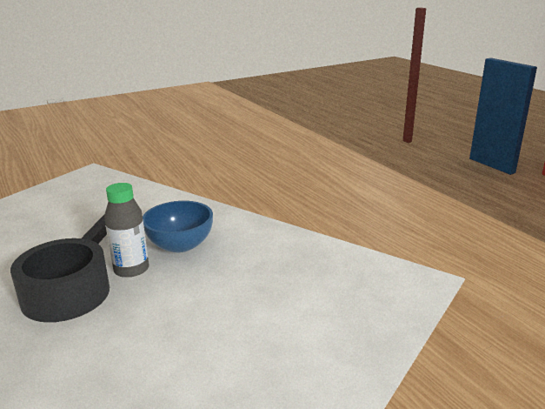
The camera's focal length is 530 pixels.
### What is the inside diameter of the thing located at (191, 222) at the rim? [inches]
roughly 3.4 inches

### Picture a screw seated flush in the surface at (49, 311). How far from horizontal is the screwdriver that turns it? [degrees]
roughly 0°

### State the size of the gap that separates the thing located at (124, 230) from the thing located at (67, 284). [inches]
roughly 0.5 inches

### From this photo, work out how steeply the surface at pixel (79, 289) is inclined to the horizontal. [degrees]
roughly 90°

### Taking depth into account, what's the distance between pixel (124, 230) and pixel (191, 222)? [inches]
roughly 5.2 inches

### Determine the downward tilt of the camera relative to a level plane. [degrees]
roughly 26°

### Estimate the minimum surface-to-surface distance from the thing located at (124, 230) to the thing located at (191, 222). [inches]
roughly 0.3 inches

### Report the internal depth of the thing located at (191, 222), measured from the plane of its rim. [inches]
roughly 1.5 inches

